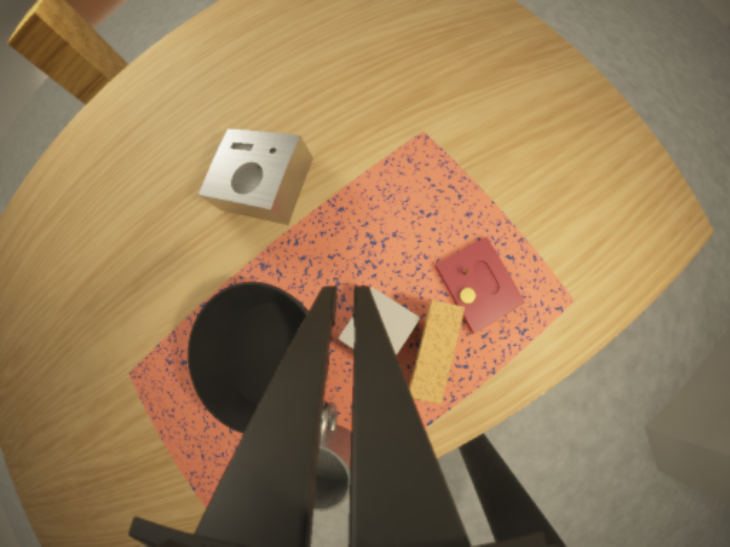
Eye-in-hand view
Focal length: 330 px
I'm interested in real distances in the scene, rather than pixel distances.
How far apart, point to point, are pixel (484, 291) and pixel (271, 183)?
approximately 27.6 cm
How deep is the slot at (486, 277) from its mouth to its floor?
approximately 0.4 cm
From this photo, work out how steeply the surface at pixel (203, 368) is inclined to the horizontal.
approximately 81 deg
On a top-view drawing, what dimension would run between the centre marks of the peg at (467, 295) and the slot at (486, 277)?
approximately 3.1 cm
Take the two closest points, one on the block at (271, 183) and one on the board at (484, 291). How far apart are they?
approximately 19.4 cm
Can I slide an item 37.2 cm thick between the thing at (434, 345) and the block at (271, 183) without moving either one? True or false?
false
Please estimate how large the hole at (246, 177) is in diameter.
approximately 4.5 cm
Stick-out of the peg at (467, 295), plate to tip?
approximately 0.7 cm
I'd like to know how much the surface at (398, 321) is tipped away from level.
approximately 0 deg
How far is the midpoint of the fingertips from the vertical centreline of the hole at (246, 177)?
approximately 23.4 cm
